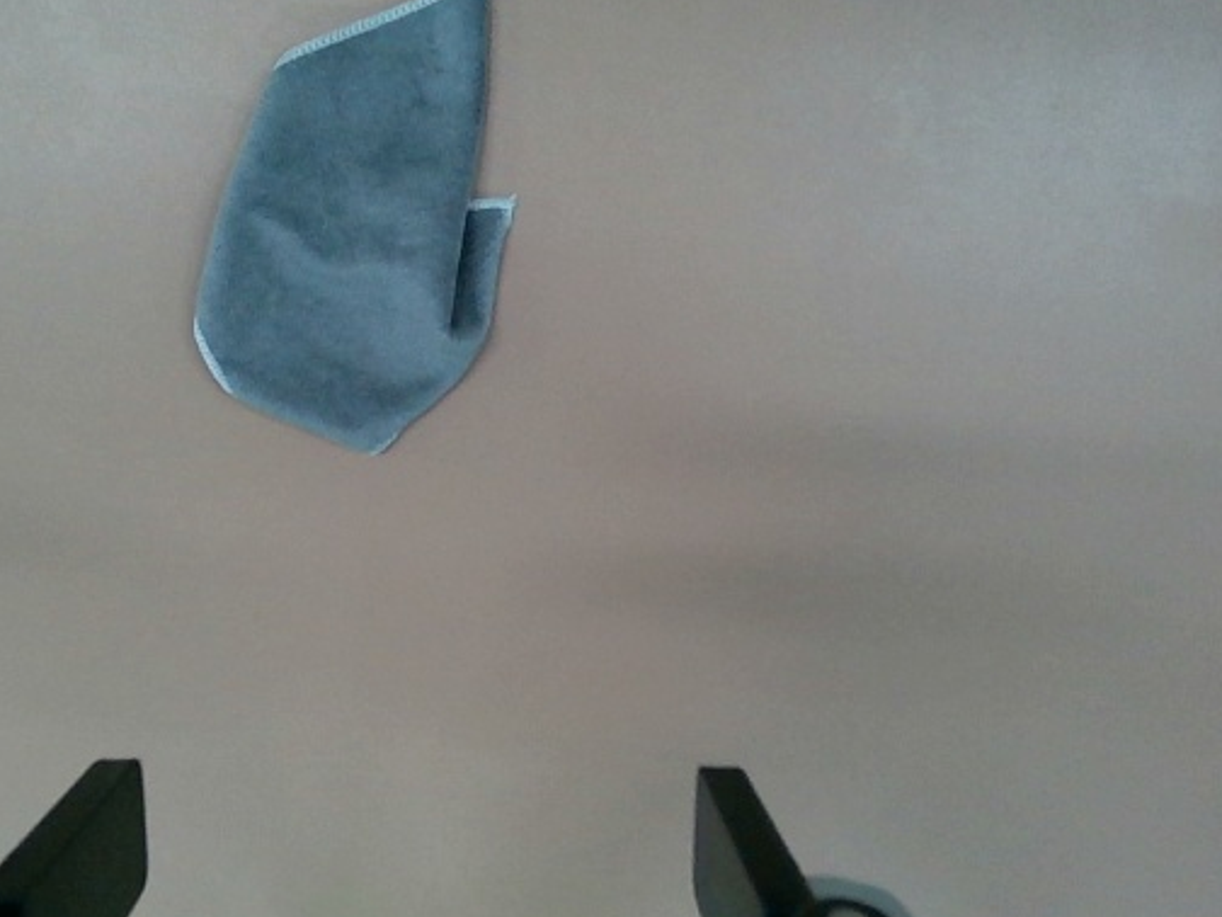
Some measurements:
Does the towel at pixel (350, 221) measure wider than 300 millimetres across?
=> no
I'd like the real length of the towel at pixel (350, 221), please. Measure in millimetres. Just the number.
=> 258
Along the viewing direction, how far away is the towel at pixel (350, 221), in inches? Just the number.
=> 21.7
